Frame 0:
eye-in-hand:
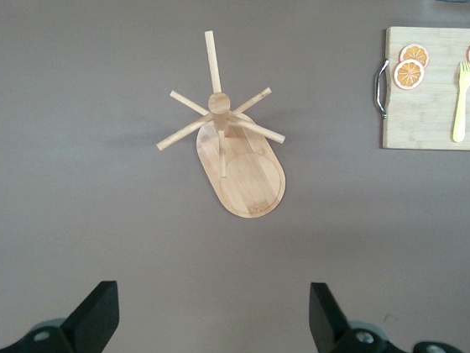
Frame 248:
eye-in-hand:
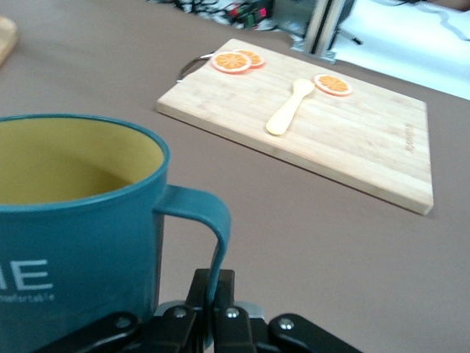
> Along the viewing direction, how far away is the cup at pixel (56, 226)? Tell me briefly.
Roughly 86 mm from the viewpoint.
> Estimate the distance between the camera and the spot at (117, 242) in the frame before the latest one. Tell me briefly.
Close to 644 mm.
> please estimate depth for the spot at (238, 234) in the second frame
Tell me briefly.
292 mm, roughly.
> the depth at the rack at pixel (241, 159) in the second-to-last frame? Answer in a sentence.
I'd say 638 mm.
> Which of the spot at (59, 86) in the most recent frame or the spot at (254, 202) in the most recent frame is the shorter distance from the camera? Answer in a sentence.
It looks like the spot at (254, 202) in the most recent frame is nearer.
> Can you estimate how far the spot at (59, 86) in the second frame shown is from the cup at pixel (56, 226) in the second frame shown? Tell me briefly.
384 mm or so.
